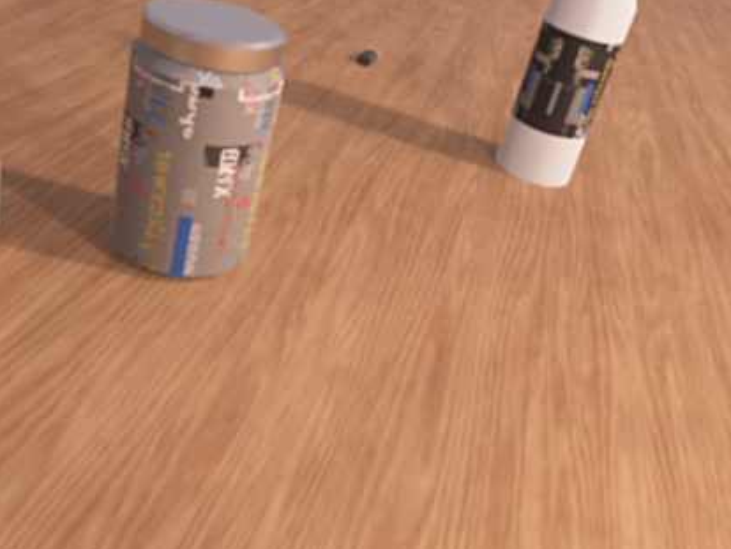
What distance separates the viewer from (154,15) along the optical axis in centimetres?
37.9

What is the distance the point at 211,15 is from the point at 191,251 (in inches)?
4.41

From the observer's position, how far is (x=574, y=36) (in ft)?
1.991

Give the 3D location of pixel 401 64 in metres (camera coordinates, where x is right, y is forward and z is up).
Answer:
(0.035, 0.847, 0.206)

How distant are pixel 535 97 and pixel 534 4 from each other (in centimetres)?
70.1

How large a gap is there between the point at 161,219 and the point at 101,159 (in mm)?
136

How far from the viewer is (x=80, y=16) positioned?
0.737 m

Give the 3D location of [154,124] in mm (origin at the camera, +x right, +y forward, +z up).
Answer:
(-95, 390, 68)

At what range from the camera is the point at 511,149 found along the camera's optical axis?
2.176 ft

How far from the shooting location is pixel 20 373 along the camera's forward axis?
351mm

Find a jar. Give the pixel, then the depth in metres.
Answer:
(195,136), 0.389 metres

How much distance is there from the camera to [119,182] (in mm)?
421

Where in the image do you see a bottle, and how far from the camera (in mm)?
(580, 36), 606 mm

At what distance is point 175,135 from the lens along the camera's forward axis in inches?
15.31

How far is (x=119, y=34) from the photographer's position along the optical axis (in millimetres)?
723
